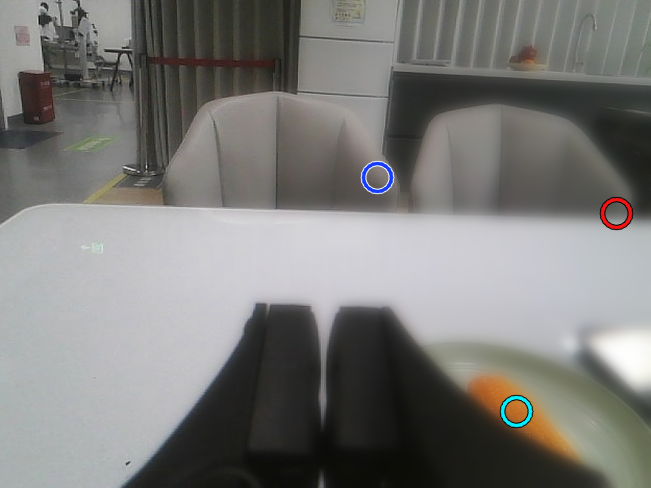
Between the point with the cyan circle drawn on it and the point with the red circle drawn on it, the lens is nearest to the point with the cyan circle drawn on it.
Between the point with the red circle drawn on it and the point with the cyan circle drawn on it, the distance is 924 millimeters.
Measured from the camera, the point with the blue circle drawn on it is 1087 millimeters away.
